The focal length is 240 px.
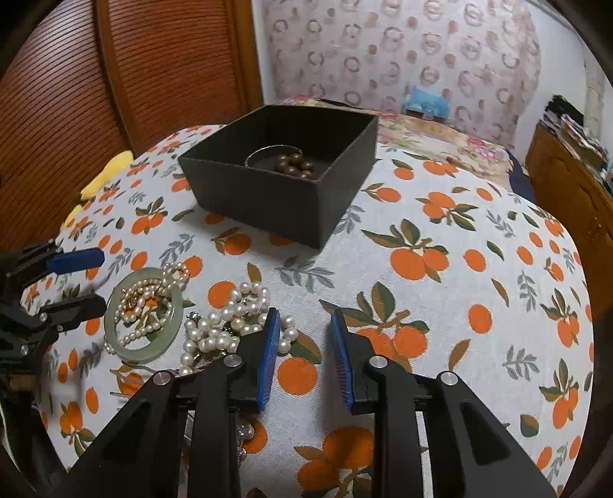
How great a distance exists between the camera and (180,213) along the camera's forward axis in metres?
0.203

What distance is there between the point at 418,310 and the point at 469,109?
201.9cm

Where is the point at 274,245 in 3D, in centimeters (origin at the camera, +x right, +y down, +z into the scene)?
(-2.2, -0.9, 16.8)

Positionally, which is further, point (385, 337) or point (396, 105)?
point (396, 105)

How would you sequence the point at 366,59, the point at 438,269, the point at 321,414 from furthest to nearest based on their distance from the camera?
the point at 366,59 > the point at 438,269 > the point at 321,414

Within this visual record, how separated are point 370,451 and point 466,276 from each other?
0.417 ft

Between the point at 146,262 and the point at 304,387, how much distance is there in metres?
0.161

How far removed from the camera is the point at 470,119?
1.277 m

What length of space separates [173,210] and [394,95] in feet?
6.549

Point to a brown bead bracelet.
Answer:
(295, 166)

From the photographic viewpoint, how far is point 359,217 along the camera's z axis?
0.587ft

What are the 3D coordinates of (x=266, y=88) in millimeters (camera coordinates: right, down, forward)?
(-373, -1623, 1810)

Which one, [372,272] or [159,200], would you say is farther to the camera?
[159,200]

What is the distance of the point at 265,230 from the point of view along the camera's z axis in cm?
17.7

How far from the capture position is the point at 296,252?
16.3cm

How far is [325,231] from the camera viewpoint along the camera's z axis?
6.05 inches

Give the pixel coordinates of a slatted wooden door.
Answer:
(115, 77)

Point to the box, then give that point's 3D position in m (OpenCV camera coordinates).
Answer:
(284, 184), at (-0.012, -0.041, 0.127)

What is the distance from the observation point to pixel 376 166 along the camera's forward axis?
223 millimetres

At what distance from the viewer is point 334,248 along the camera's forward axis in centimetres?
16.2
